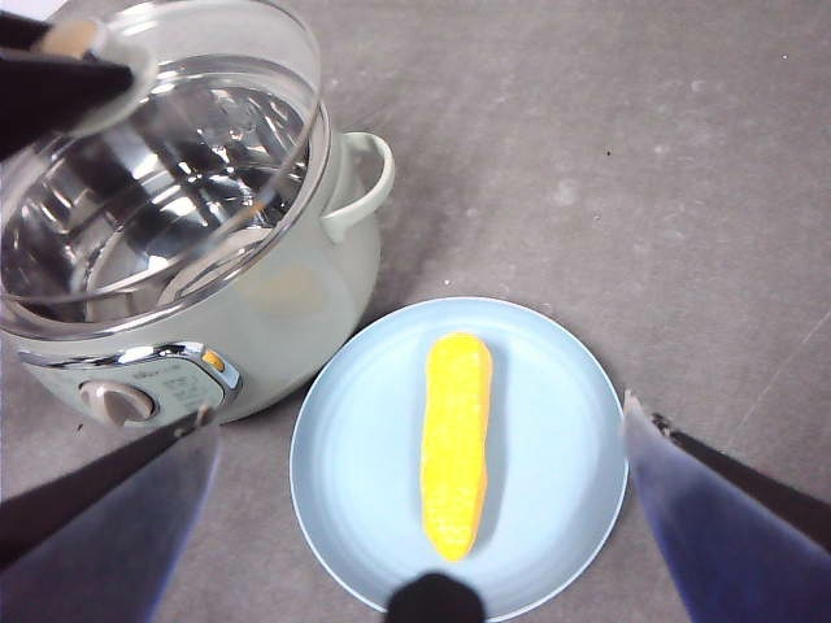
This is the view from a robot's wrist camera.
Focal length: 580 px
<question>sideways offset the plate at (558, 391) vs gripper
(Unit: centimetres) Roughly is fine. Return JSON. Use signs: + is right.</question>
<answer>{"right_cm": 8}</answer>
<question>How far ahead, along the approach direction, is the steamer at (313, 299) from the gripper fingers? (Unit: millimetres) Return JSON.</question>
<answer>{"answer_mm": 216}</answer>
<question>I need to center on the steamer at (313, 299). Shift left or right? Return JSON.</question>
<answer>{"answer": "left"}</answer>
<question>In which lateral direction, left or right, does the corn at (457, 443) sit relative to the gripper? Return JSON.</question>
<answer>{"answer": "right"}</answer>
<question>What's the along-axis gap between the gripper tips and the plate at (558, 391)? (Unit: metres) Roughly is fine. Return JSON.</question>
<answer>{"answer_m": 0.21}</answer>
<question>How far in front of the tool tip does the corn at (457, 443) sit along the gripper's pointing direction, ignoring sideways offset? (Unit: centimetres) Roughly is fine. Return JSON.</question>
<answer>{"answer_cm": 17}</answer>
